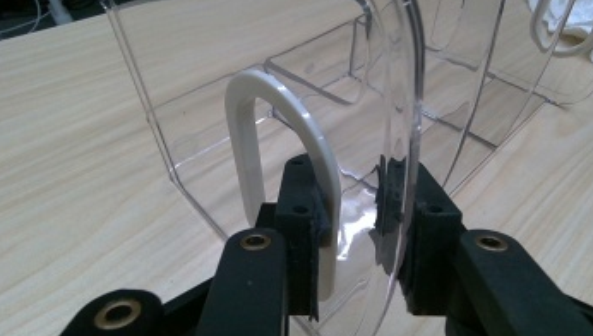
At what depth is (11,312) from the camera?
0.537 feet

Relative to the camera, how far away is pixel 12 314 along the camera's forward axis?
163 millimetres

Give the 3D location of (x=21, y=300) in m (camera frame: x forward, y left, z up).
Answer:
(0.167, 0.118, -0.057)

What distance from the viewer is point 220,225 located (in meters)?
0.19

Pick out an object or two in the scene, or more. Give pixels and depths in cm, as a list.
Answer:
- white U-shaped handle (285, 144): 23.1 cm

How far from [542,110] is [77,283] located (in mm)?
297

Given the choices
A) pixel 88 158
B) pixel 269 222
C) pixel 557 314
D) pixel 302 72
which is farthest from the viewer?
pixel 302 72

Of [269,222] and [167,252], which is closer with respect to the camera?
[269,222]

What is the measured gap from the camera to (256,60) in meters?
0.30

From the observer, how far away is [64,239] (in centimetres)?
18.8

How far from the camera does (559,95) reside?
26.3cm

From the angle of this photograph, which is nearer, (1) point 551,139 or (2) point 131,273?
(2) point 131,273

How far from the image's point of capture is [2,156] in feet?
0.75

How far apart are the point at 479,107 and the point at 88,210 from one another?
25.2 centimetres

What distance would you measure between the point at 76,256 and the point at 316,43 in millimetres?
231

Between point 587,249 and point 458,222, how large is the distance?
0.15 m

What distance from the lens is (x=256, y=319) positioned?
0.175ft

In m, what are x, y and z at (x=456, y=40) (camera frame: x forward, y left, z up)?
(0.315, -0.140, 0.111)
